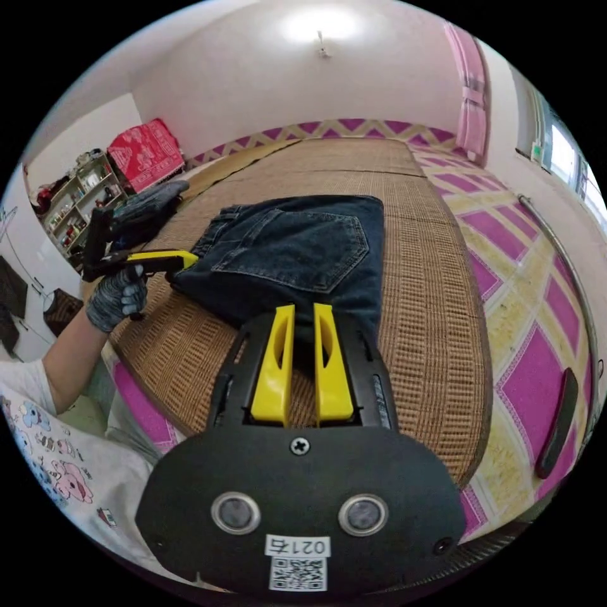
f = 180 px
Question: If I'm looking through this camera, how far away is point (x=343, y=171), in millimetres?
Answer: 554 millimetres

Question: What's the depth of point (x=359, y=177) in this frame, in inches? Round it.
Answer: 20 inches

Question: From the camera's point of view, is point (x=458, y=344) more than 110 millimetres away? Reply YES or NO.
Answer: YES

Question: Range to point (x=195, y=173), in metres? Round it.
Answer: 1.42 metres

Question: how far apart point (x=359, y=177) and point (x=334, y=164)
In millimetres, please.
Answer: 235 millimetres

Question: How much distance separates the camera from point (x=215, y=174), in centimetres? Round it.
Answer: 95 centimetres

